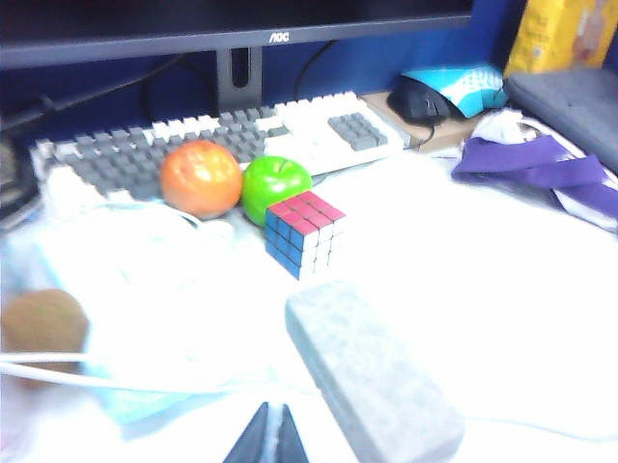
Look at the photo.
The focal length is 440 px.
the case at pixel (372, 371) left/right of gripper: right
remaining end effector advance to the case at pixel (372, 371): 16 centimeters
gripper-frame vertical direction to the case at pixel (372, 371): down
